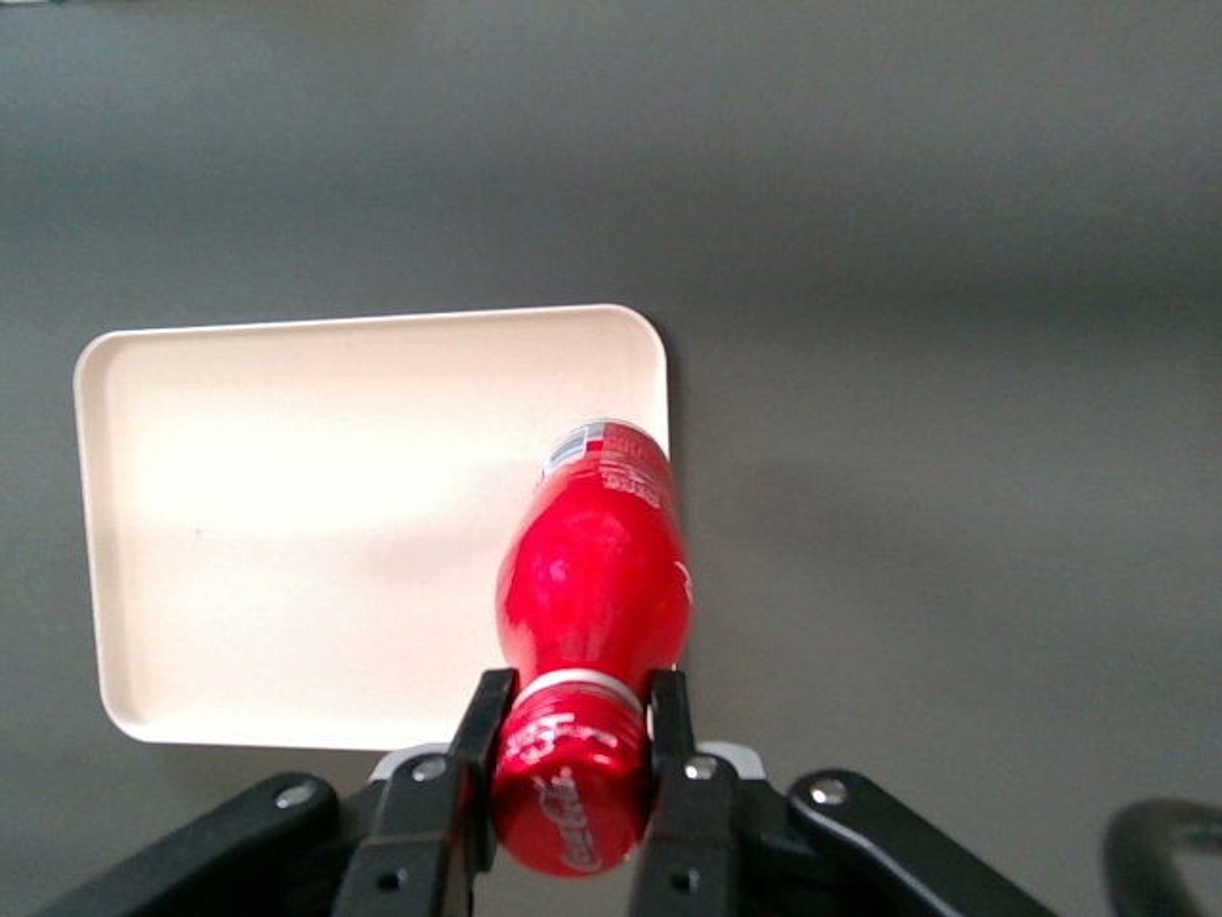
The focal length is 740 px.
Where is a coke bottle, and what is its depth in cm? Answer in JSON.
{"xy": [594, 574], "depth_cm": 15.5}
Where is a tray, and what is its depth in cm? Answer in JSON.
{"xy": [230, 554], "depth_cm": 45.6}
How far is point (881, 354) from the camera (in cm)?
40.2
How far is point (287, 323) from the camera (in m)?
0.440
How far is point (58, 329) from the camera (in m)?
0.461
